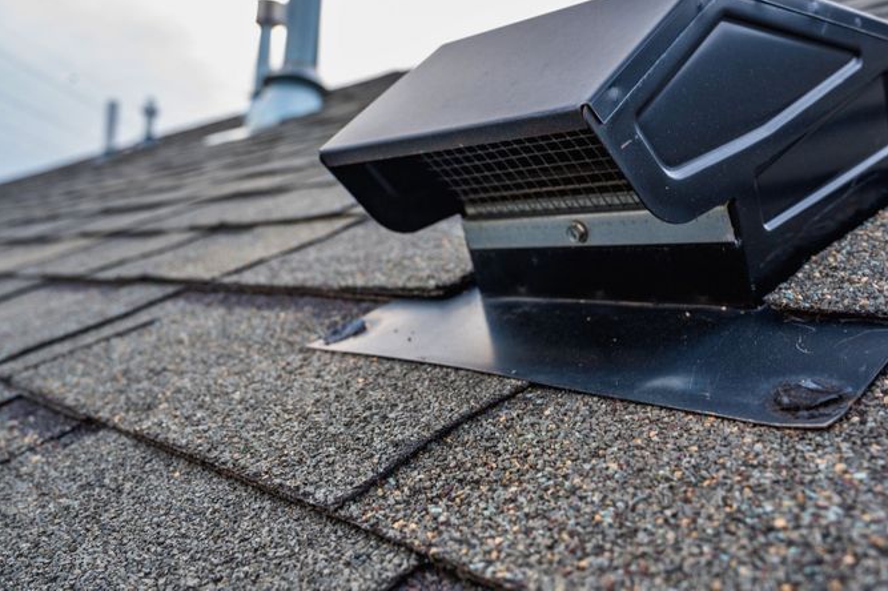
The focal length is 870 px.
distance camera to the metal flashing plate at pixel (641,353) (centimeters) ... 38.2
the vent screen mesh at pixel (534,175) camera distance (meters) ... 0.411
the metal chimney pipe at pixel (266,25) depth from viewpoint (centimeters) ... 251.8
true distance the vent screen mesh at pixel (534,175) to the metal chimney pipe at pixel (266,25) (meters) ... 2.261
